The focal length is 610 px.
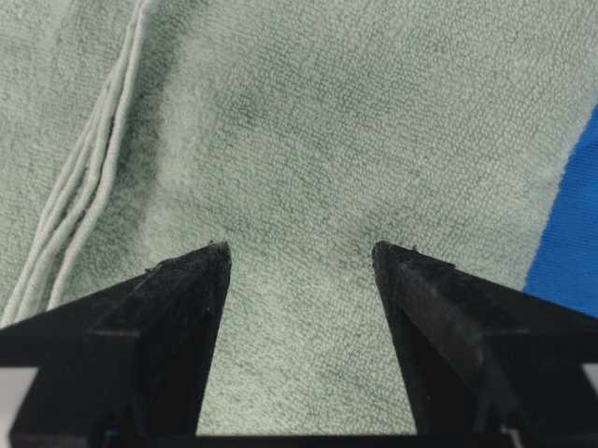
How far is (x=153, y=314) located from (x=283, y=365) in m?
0.137

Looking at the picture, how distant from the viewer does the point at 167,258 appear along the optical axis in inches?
9.25

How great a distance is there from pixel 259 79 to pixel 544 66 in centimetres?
10.0

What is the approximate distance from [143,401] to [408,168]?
0.150 meters

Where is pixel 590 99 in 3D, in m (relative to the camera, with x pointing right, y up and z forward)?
(0.103, 0.047, 0.211)

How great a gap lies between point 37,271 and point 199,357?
0.124m

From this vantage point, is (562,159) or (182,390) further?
(562,159)

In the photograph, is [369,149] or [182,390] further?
[369,149]

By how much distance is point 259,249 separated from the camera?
23.1cm

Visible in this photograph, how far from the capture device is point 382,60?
217mm

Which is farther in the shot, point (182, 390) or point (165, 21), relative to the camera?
point (165, 21)

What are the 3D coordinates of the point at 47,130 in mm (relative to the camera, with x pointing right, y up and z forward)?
(-99, 41, 242)

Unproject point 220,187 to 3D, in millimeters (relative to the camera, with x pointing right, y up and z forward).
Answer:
(-29, 17, 231)

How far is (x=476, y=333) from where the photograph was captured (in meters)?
0.089

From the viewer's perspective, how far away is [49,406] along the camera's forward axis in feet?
0.255

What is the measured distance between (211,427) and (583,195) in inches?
7.01

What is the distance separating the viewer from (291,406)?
0.750 feet

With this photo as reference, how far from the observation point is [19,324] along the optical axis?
0.304 feet

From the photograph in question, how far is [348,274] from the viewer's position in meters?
0.225

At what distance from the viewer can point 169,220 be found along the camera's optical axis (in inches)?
9.25

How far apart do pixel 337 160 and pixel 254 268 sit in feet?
0.170
